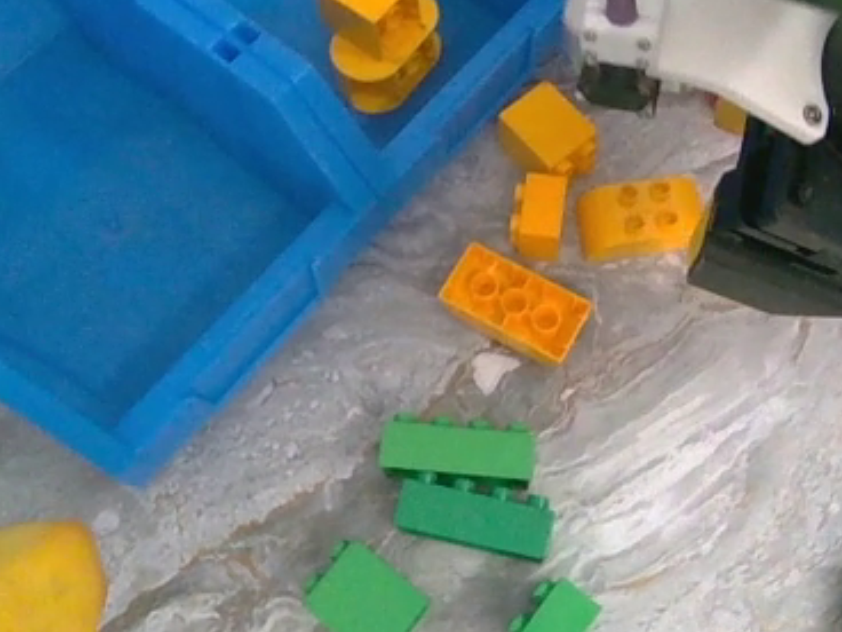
In the camera image, does the green lego located at column 362, row 596 fail to be on the gripper's left?
No
With x increasing rightward, is the step dx from the blue bin located at column 76, row 136 to the image centre positive?
Yes
